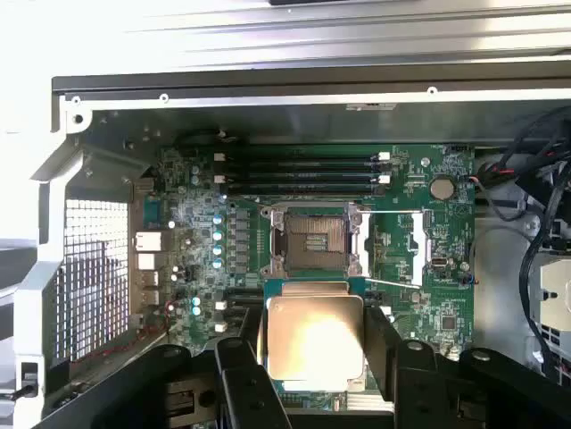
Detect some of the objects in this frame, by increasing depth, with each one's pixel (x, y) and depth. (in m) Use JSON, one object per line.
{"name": "black cable bundle", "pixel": [558, 149], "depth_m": 0.292}
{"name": "green motherboard", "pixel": [396, 222], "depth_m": 0.320}
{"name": "CPU socket", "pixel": [307, 239], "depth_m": 0.320}
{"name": "red wire", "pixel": [146, 331], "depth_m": 0.326}

